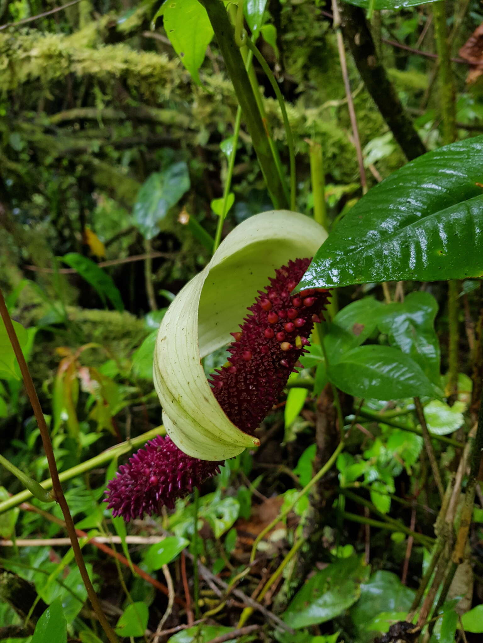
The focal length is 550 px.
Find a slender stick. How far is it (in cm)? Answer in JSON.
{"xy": [227, 180], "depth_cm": 43.9}
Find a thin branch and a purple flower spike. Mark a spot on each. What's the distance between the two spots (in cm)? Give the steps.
Thin branch: at (109, 552), depth ≈ 49.7 cm
Purple flower spike: at (231, 390), depth ≈ 32.9 cm
Gap in the image plane ≈ 20.1 cm
Depth gap = 49.7 − 32.9 = 16.8 cm
Total distance = √(gap in the image plane² + depth gap²) = √(20.1² + 16.8²) = 26.2 cm
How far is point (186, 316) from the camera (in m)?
0.311
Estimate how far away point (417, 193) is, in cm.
28.1
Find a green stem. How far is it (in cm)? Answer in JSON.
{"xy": [283, 116], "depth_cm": 38.7}
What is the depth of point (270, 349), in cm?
33.9
